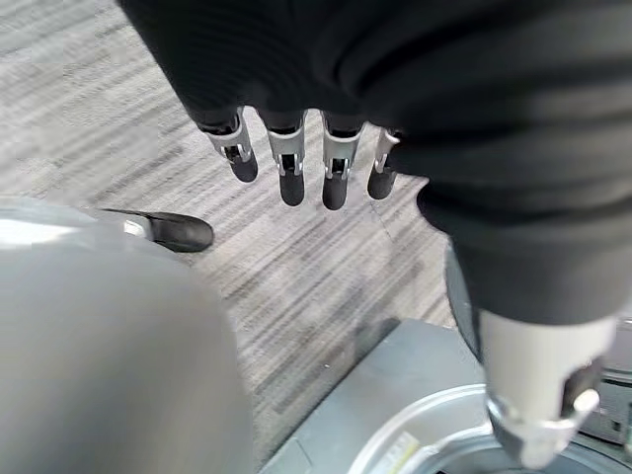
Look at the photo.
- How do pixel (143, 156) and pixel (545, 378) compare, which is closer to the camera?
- Pixel (545, 378)
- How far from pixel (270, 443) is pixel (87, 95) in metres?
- 0.643m
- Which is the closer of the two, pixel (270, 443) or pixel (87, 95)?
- Pixel (87, 95)
